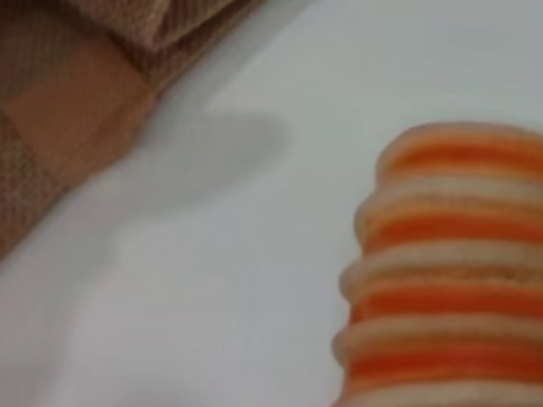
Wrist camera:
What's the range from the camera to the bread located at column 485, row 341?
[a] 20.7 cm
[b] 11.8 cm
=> a
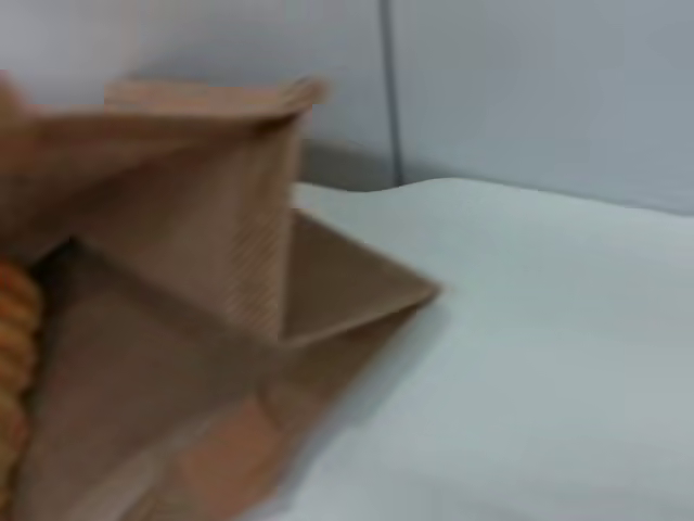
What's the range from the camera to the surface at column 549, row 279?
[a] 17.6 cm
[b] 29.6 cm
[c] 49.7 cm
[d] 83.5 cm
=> b
